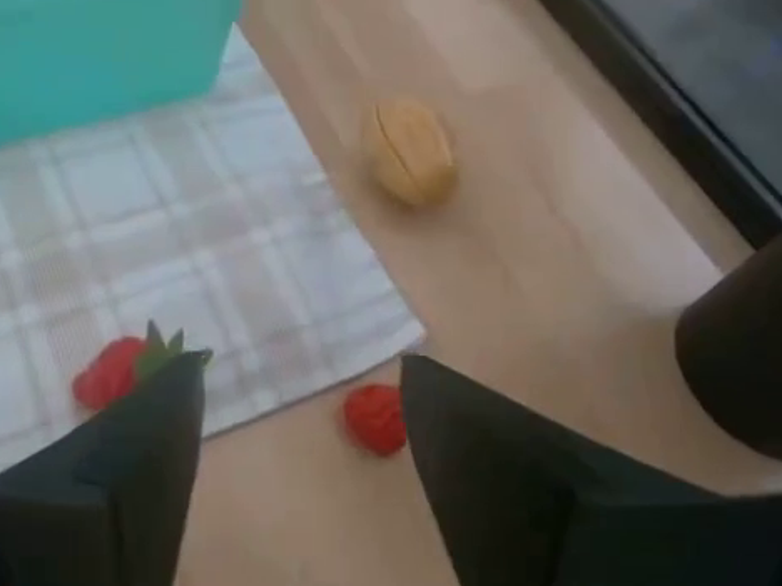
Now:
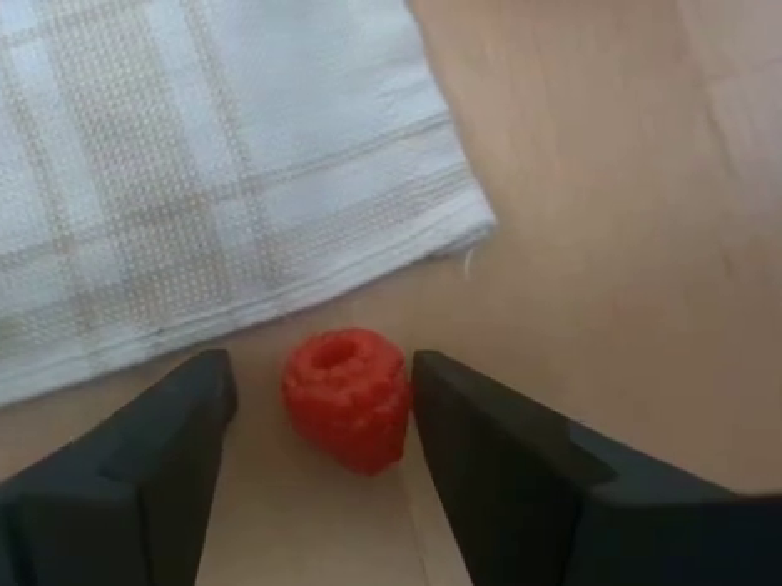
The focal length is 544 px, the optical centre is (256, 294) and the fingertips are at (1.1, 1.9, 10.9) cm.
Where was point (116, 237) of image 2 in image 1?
[256, 350]
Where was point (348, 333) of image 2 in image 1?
[369, 385]
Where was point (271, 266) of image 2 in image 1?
[328, 359]
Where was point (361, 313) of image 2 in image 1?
[371, 379]
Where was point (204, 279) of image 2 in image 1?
[298, 367]
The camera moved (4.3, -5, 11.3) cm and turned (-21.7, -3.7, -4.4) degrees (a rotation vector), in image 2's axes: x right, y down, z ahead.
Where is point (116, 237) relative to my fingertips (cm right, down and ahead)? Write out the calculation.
Same point in image 1: (256, 350)
Lens distortion: small
With the camera's turn undone = (256, 350) rotated by (21.7, 3.7, 4.4) degrees = (296, 141)
Disparity in x = 296 - 116 = 180 px
Pixels from centre = 296 - 256 = 40 px
Depth = (focal length × move right - pixels from centre × move ahead) / disparity = (544 × 4.3 - 40 × 11.3) / 180 = (2339.2 - 452) / 180 = 1887.2 / 180 = 10.5 cm
Right of the camera = (x - centre x) × depth / focal length = (116 - 256) × 10.5 / 544 = -2.7 cm
Down from the camera = (y - centre y) × depth / focal length = (237 - 294) × 10.5 / 544 = -1.1 cm
From the fingertips = (right, down, depth) - fingertips = (-2.7, -1.1, 10.5) - (1.1, 1.9, 10.9) = (-3.8, -3.0, -0.4) cm
Between the fingers? no
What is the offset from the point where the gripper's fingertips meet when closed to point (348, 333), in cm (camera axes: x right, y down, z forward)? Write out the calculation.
Same point in image 1: (369, 385)
Lens distortion: small
With the camera's turn undone = (369, 385) rotated by (21.7, 3.7, 4.4) degrees = (408, 186)
Disparity in y = 186 - 333 = -147 px
Pixels from centre = 186 - 294 = -108 px
Depth = (focal length × move down - pixels from centre × move ahead) / disparity = (544 × (-5) - (-108) × 11.3) / (-147) = (-2720 - (-1220.4)) / (-147) = -1499.6 / (-147) = 10.2 cm
Right of the camera = (x - centre x) × depth / focal length = (348 - 256) × 10.2 / 544 = 1.7 cm
Down from the camera = (y - centre y) × depth / focal length = (333 - 294) × 10.2 / 544 = 0.7 cm
From the fingertips = (right, down, depth) - fingertips = (1.7, 0.7, 10.2) - (1.1, 1.9, 10.9) = (0.6, -1.2, -0.7) cm
Between the fingers? maybe
